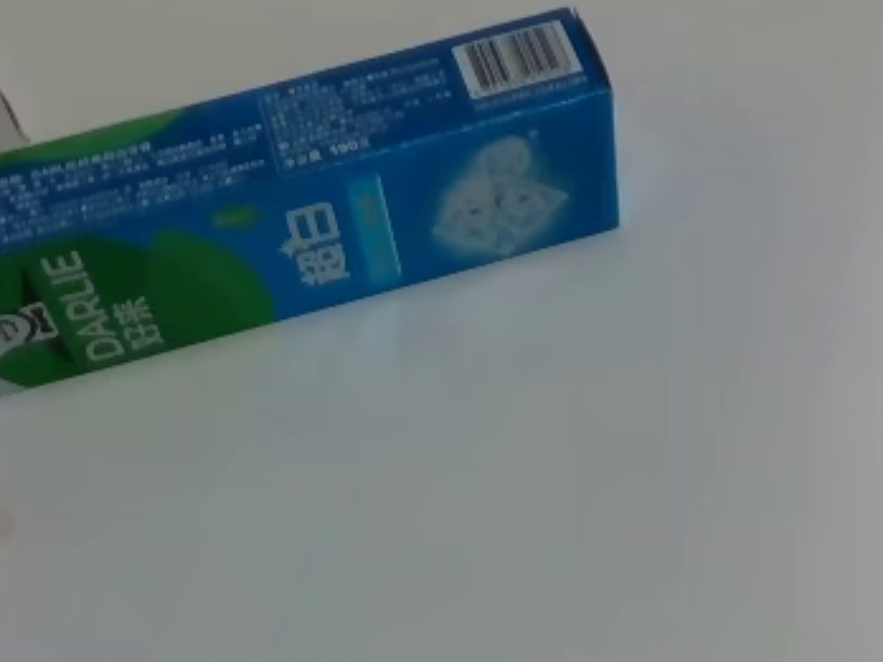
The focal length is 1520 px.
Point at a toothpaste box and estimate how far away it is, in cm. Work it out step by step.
Position in the image: (21, 270)
Edge pixels: (187, 108), (245, 328)
Apparent size = √((245 - 187)² + (328 - 108)²) = 228 px
True size ≈ 6.5 cm
Depth = focal length × true size / apparent size = 1520 × 6.5 / 228 = 43.3 cm
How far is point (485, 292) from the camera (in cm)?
46.9
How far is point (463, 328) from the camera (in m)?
0.461
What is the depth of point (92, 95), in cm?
54.2
